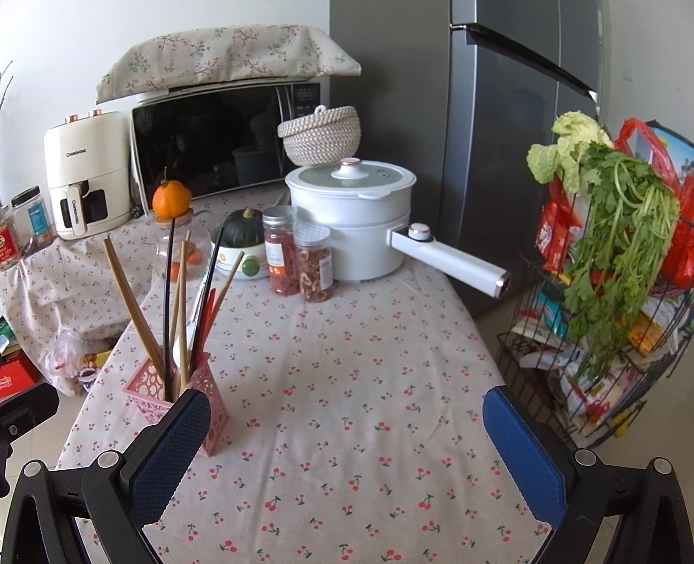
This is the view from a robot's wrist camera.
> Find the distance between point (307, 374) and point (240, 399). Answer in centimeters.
approx. 10 cm
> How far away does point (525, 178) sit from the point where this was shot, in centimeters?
approx. 77 cm
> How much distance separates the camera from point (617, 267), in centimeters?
approx. 25 cm
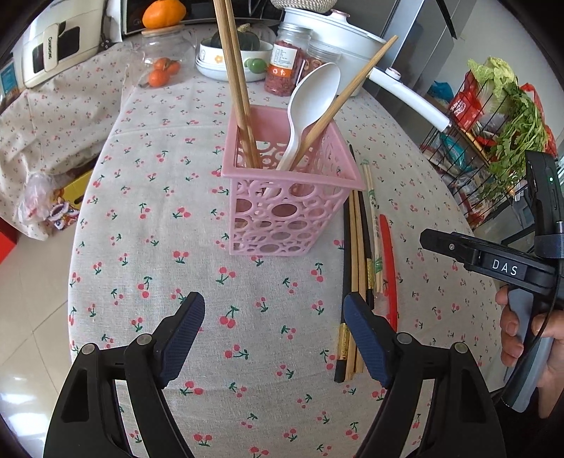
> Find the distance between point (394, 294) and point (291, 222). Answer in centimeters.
approx. 13 cm
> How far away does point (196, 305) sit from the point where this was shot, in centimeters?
approx. 10 cm
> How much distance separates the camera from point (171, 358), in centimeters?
approx. 7 cm
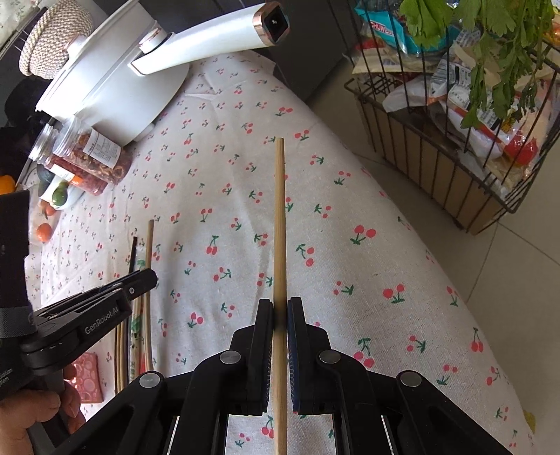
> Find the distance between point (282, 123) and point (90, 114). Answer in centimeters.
approx. 27 cm
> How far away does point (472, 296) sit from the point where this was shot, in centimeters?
approx. 36 cm
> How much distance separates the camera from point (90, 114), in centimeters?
approx. 26 cm
